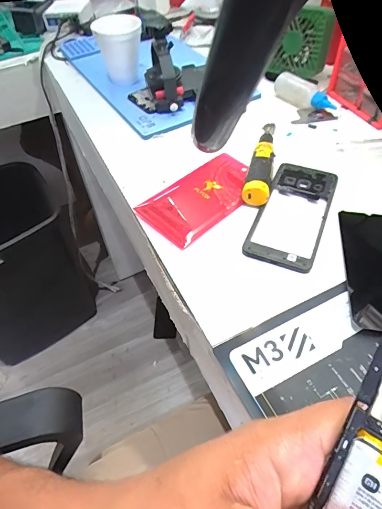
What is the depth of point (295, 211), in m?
0.42
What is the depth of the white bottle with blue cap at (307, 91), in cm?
56.9
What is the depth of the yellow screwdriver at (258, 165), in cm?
47.5
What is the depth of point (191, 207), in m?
0.45
